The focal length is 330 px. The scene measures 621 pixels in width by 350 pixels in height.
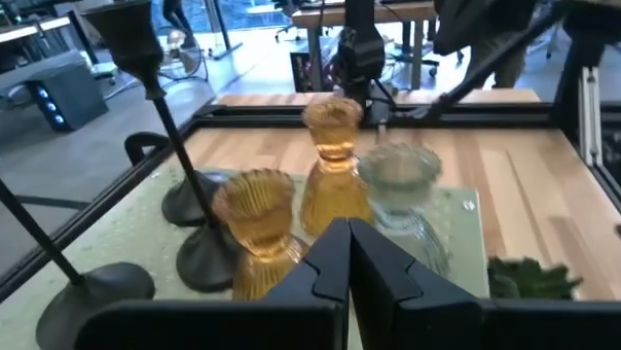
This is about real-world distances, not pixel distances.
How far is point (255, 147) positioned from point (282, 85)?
3014mm

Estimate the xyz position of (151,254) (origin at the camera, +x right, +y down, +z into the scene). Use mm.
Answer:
(-128, 64, 269)

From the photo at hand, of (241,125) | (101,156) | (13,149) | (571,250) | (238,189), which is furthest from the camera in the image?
(13,149)

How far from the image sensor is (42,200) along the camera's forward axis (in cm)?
239.8

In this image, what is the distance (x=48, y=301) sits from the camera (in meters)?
0.246

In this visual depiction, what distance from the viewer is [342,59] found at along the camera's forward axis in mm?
619

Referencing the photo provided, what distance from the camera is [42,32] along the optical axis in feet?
11.456

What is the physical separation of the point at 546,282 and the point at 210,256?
0.256 meters

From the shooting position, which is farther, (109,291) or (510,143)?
(510,143)

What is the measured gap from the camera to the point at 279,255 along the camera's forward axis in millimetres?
169

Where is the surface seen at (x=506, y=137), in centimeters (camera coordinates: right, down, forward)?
(35.8, -6.9, 59.6)

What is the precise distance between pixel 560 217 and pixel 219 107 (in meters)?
0.726

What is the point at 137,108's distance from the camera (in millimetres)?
3733

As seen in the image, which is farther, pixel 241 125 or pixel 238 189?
pixel 241 125

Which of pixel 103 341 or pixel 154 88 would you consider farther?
pixel 154 88

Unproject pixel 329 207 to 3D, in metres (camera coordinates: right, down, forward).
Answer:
(0.014, 0.024, 0.246)

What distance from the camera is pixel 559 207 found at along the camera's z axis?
43.9cm

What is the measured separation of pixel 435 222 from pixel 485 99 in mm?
564

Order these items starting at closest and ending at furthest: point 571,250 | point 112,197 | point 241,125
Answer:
point 571,250 → point 112,197 → point 241,125

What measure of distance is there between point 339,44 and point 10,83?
3.826 m

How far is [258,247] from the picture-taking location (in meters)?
0.161

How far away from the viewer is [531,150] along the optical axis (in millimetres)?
554

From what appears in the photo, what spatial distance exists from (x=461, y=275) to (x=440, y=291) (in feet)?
0.571
